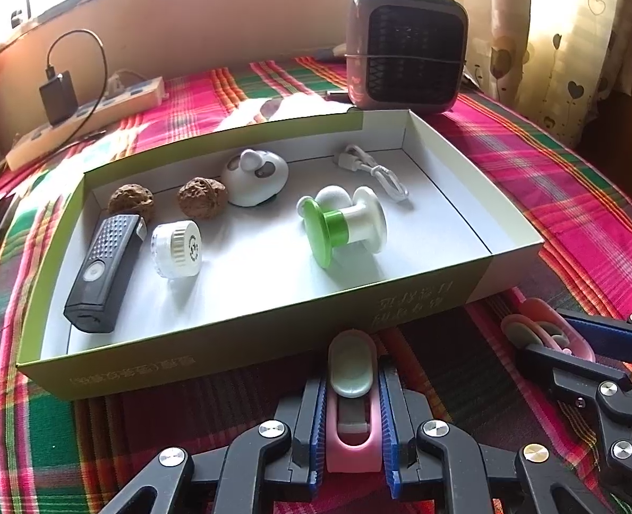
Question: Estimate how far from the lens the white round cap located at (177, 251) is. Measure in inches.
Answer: About 5.6 in

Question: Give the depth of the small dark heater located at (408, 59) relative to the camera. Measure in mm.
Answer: About 255 mm

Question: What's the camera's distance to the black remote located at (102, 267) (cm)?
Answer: About 13.6 cm

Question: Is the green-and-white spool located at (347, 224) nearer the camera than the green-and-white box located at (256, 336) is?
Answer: Nope

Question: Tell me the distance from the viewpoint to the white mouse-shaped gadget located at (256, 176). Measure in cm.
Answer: About 18.9 cm

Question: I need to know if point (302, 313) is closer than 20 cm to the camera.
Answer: Yep

